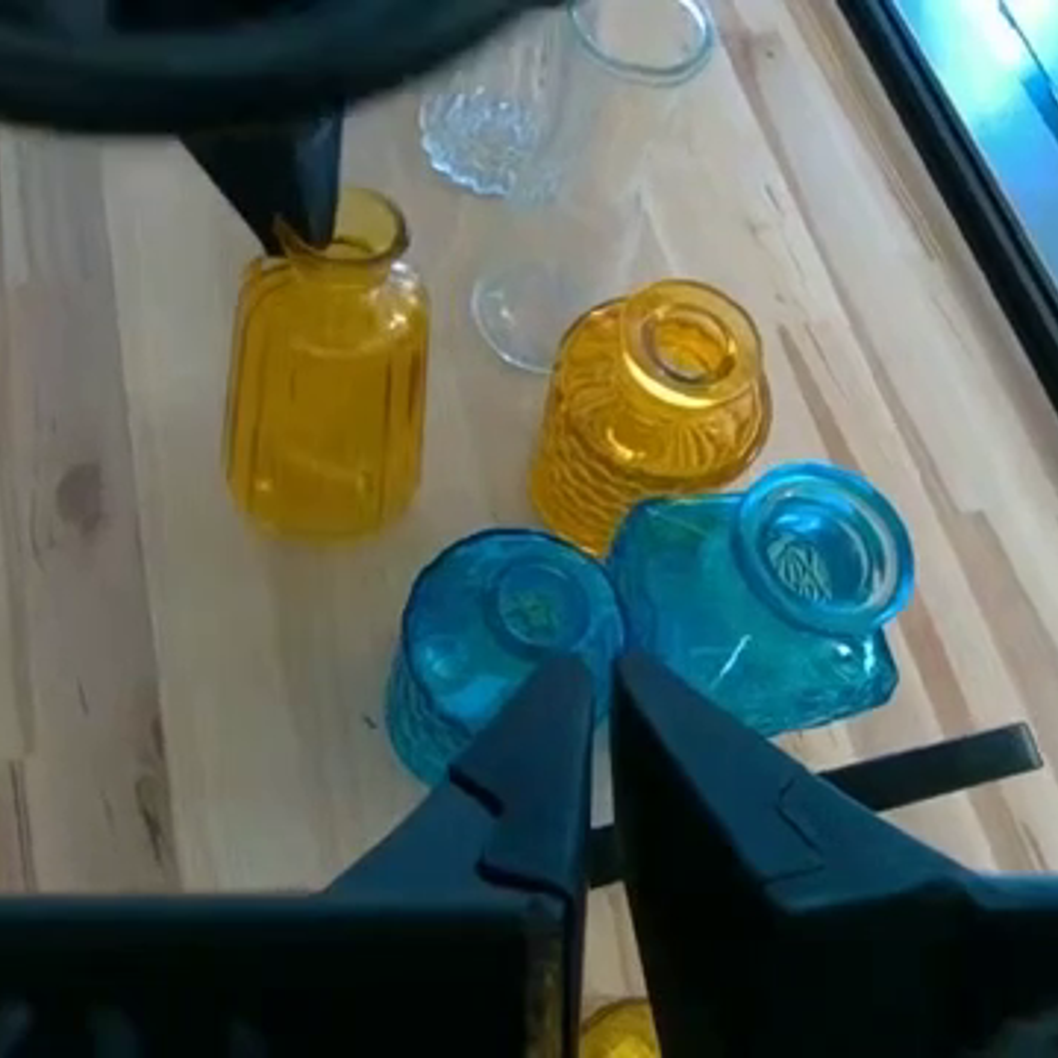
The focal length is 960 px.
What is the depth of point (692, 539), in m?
0.26
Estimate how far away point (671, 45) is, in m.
0.28
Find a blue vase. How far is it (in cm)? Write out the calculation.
Position in the image: (762, 574)
Edge pixels: (630, 640), (912, 566)
Size in pixels = √((912 − 630)² + (640 − 566)²) = 292 px
True size ≈ 7.5 cm
Depth = focal length × true size ÷ size in pixels = 960 × 7.5 ÷ 292 = 24.7 cm
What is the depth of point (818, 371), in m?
0.48
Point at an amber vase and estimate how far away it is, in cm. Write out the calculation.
Position in the image: (324, 439)
Edge pixels: (233, 358), (423, 367)
Size in pixels = √((423 − 233)² + (367 − 358)²) = 190 px
True size ≈ 5.7 cm
Depth = focal length × true size ÷ size in pixels = 960 × 5.7 ÷ 190 = 28.8 cm
